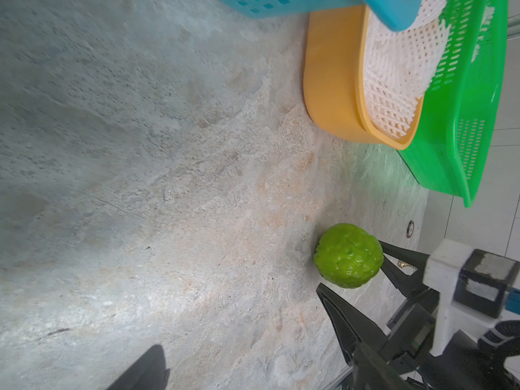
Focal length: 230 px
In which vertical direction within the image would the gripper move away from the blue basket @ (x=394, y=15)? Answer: down
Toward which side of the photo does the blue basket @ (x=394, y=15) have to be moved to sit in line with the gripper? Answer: left
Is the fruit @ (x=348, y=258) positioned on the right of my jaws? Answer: yep
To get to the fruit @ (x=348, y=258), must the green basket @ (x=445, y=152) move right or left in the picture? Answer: left
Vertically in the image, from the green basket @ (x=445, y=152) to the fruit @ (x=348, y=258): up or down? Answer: down
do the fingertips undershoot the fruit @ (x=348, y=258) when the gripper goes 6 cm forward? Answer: yep
